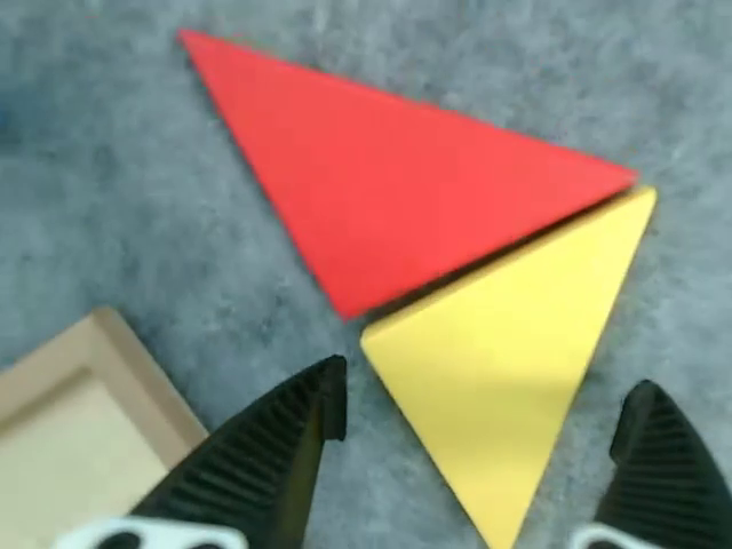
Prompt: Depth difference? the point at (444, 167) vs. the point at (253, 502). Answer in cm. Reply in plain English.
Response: From the camera, the point at (444, 167) is more distant than the point at (253, 502) by 2.3 cm.

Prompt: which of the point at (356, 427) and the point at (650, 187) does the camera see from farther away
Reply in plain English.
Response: In this photo, of the point at (356, 427) and the point at (650, 187), the more distant one is the point at (356, 427).

